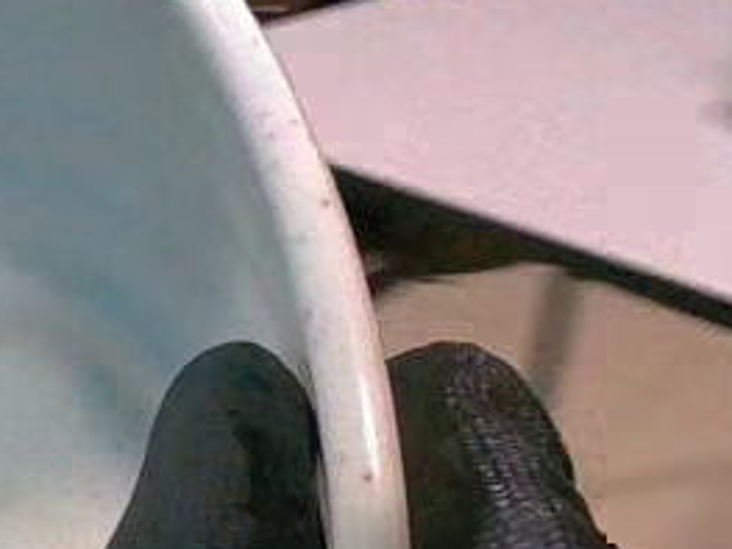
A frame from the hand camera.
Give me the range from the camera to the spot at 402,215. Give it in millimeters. Approx. 518 millimeters.
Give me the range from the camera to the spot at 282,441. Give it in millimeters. Approx. 72 millimeters.
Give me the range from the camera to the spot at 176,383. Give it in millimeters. Approx. 76 millimeters.
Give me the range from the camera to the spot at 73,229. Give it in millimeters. Approx. 119 millimeters.
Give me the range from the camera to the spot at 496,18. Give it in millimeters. Approx. 847 millimeters.
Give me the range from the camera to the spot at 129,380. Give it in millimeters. Approx. 116 millimeters.
